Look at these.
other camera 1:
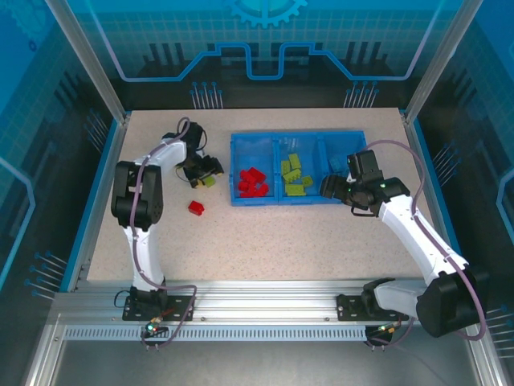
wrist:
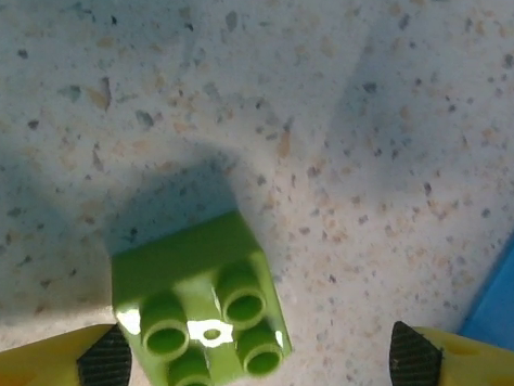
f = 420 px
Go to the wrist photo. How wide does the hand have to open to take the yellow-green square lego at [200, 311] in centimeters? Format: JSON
{"result_cm": 3.1}

